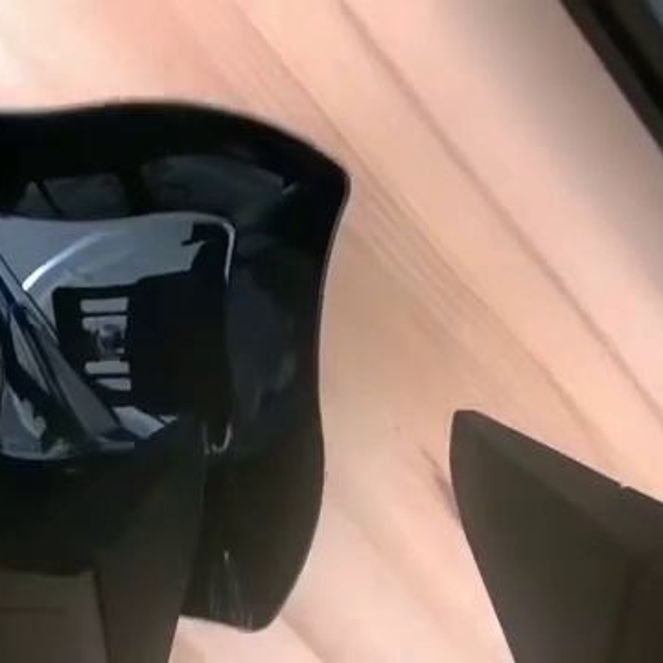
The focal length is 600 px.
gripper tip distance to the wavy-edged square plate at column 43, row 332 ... 6.8cm
